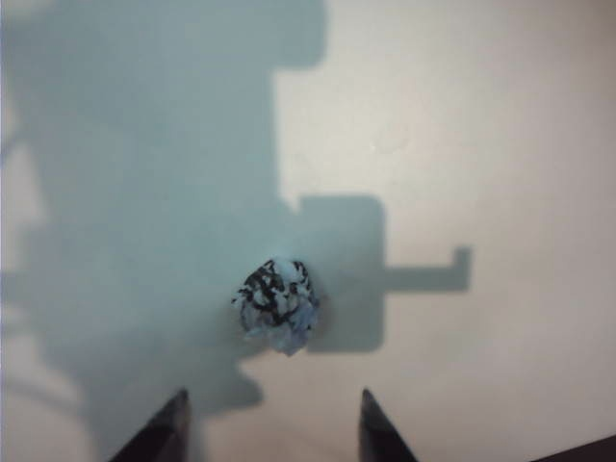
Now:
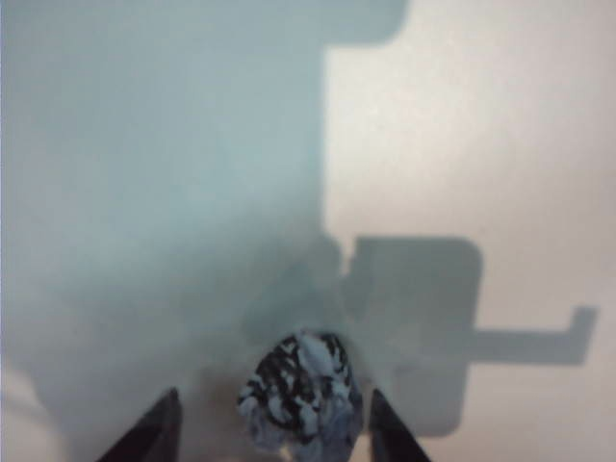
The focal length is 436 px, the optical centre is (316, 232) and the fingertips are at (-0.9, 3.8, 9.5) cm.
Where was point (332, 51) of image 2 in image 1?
[277, 73]
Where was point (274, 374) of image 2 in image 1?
[257, 279]
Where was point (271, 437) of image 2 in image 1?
[255, 322]
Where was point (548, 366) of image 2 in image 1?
[442, 293]
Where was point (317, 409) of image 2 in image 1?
[286, 296]
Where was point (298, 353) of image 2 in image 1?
[274, 267]
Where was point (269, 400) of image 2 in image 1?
[254, 294]
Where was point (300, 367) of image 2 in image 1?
[275, 273]
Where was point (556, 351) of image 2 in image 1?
[446, 281]
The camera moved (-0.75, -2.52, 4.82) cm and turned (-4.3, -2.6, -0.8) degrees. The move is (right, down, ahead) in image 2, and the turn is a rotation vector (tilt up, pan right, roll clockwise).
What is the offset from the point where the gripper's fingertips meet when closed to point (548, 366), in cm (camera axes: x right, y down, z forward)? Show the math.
Match in image 1: (442, 293)
Lens distortion: small
Without the rotation = (442, 293) rotated by (4.3, 2.6, 0.8) degrees = (462, 262)
Shift in y = 262 - 366 = -104 px
Pixels from centre = 262 - 232 = 30 px
Depth = (focal length * move down - pixels from centre * move ahead) / shift = (436 * (-2.52) - 30 * 4.82) / (-104) = (-1098.72 - 144.6) / (-104) = -1243.32 / (-104) = 12.0 cm
Right of the camera = (x - centre x) * depth / focal length = (548 - 316) * 12.0 / 436 = 6.4 cm
Down from the camera = (y - centre y) * depth / focal length = (366 - 232) * 12.0 / 436 = 3.7 cm
Offset = (right, down, depth) - fingertips = (6.4, 3.7, 12.0) - (-0.9, 3.8, 9.5) = (7.3, -0.1, 2.5) cm
Between the fingers? no
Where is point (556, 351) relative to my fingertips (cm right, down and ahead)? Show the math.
Match in image 1: (446, 281)
Lens distortion: small
Without the rotation = (446, 281) rotated by (4.3, 2.6, 0.8) degrees = (467, 251)
Shift in y = 251 - 351 = -100 px
Pixels from centre = 251 - 232 = 19 px
Depth = (focal length * move down - pixels from centre * move ahead) / shift = (436 * (-2.52) - 19 * 4.82) / (-100) = (-1098.72 - 91.58) / (-100) = -1190.3 / (-100) = 11.9 cm
Right of the camera = (x - centre x) * depth / focal length = (556 - 316) * 11.9 / 436 = 6.6 cm
Down from the camera = (y - centre y) * depth / focal length = (351 - 232) * 11.9 / 436 = 3.2 cm
Offset = (right, down, depth) - fingertips = (6.6, 3.2, 11.9) - (-0.9, 3.8, 9.5) = (7.5, -0.6, 2.4) cm
Between the fingers? no
